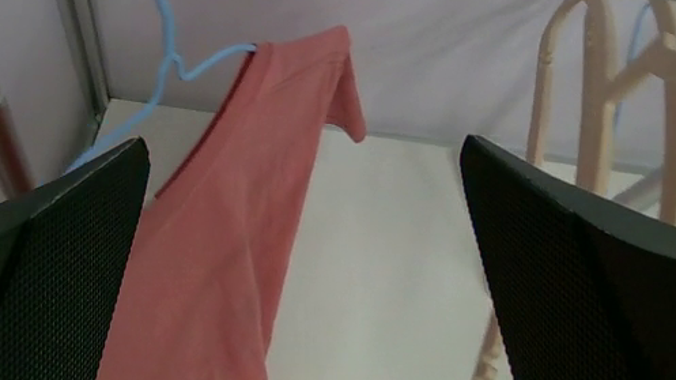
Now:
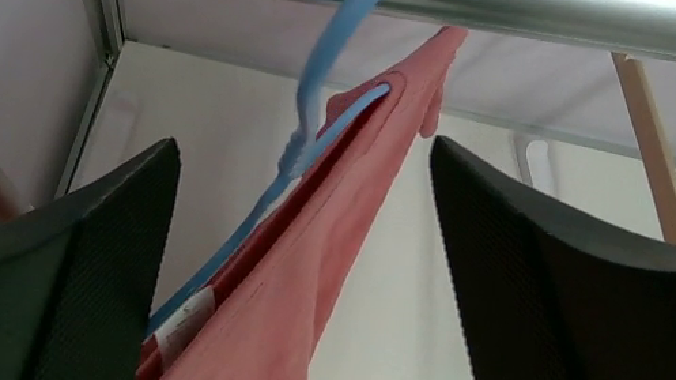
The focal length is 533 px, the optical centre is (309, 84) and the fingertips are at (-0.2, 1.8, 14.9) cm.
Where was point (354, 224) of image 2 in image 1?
[284, 193]
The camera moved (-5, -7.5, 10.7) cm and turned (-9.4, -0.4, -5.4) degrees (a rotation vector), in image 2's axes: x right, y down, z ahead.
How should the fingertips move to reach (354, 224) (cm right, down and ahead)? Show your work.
In image 1: (284, 193)
Lens distortion: small
With the camera's turn undone = (284, 193) rotated by (9.4, 0.4, 5.4) degrees = (282, 102)
Parallax in y = 102 - 224 = -122 px
Pixels from centre = 102 - 84 = 18 px
Depth = (focal length * move down - pixels from centre * move ahead) / parallax = (533 * (-7.5) - 18 * 10.7) / (-122) = (-3997.5 - 192.6) / (-122) = -4190.1 / (-122) = 34.3 cm
Right of the camera = (x - centre x) * depth / focal length = (354 - 309) * 34.3 / 533 = 2.9 cm
Down from the camera = (y - centre y) * depth / focal length = (224 - 84) * 34.3 / 533 = 9.0 cm
Offset = (right, down, depth) - fingertips = (2.9, 9.0, 34.3) - (-0.2, 1.8, 14.9) = (3.1, 7.2, 19.4) cm
Is that point where the fingertips would close? no
